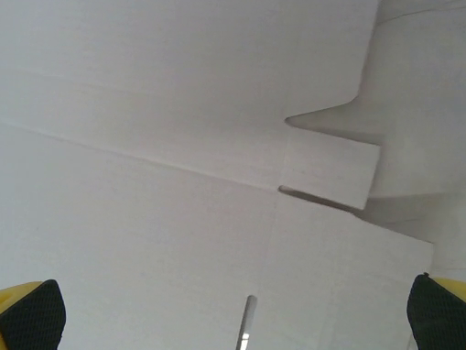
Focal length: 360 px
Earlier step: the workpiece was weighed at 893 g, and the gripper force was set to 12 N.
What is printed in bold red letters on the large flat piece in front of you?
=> There is no red lettering on it; the visible surface is plain.
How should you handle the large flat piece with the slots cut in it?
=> Grip it gently by an edge and avoid bending the narrow tab or creasing it along the fold lines.
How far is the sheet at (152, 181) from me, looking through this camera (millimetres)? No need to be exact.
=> 162 millimeters.
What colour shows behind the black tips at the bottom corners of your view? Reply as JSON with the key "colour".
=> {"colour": "yellow"}
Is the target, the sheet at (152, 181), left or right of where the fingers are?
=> Left.
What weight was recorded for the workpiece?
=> 893 g
